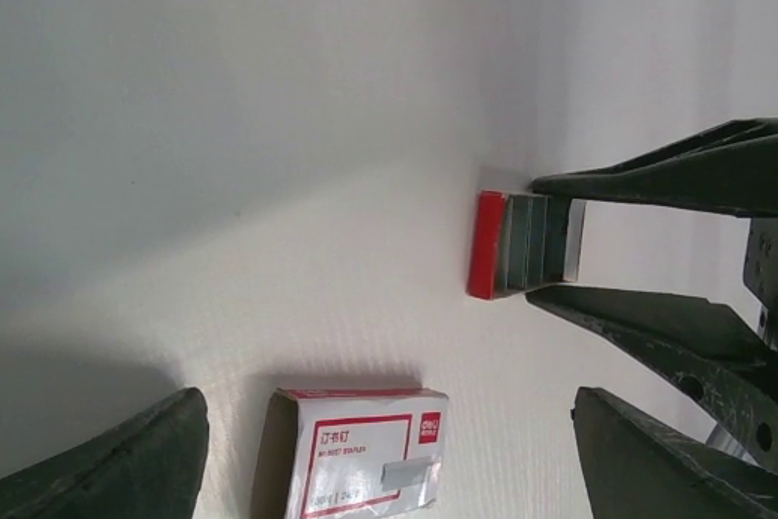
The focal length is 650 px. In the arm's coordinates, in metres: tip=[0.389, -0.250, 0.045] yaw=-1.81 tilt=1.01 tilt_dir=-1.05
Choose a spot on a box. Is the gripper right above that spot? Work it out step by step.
Box: at (354, 441)
Where the gripper would land: (284, 370)
Gap right in the image ≈ 0.014 m
Gap up in the image ≈ -0.022 m
Image right, in the arm's axes = (cos(yaw), sin(yaw)) = (cos(-1.81), sin(-1.81)) = (-0.237, -0.972)
Image up, in the arm's axes = (-sin(yaw), cos(yaw)) = (0.972, -0.237)
Move = gap right × image right + gap up × image up = 0.014 × (-0.237, -0.972) + (-0.022) × (0.972, -0.237) = (-0.025, -0.008) m
Target = tip + move = (0.389, -0.250) + (-0.025, -0.008) = (0.364, -0.258) m
Length of the move = √((-0.025)² + (-0.008)²) = 0.026 m
Lined up (within 0.02 m)? 0.026 ≥ 0.02, so no
